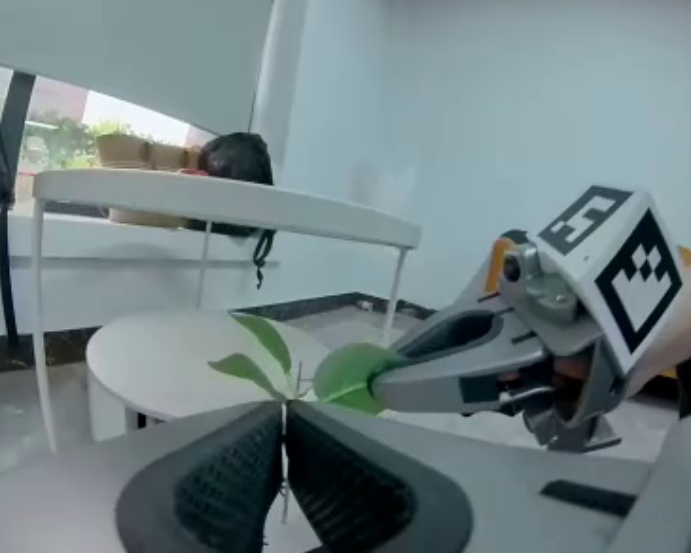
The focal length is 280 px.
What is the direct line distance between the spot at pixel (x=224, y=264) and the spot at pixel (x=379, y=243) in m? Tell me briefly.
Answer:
Somewhere around 0.826 meters.
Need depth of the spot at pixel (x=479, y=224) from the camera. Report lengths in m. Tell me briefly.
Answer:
Approximately 1.810 meters.
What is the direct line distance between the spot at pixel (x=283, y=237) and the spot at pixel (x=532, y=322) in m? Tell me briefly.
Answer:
Roughly 1.145 meters in a straight line.
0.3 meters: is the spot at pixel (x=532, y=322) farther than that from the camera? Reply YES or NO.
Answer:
NO
